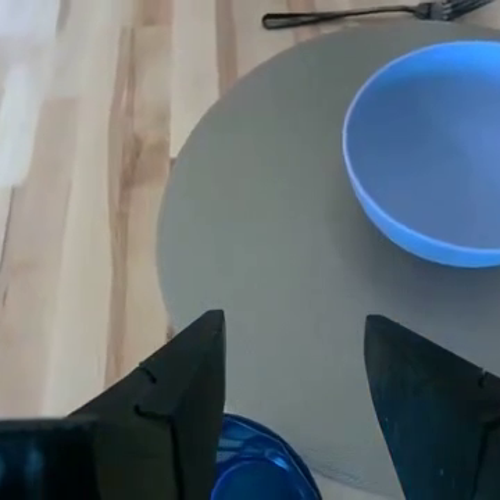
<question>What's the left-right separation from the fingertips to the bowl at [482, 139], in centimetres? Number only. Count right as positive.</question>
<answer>14.8</answer>
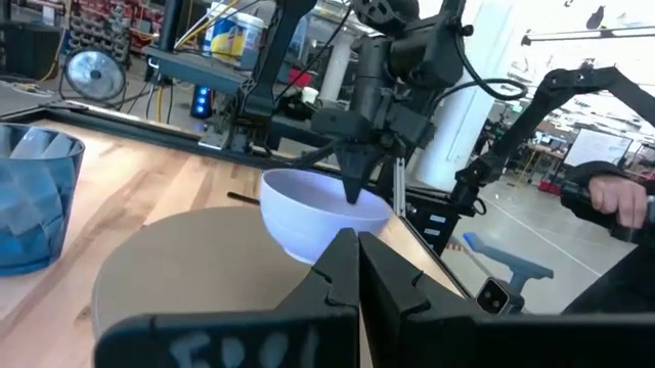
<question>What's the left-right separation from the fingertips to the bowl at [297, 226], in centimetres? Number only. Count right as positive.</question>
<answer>-4.1</answer>
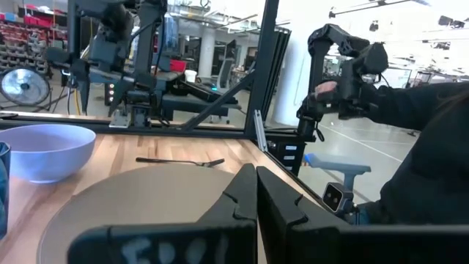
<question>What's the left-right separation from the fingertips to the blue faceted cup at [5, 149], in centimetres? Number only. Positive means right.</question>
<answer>-27.6</answer>
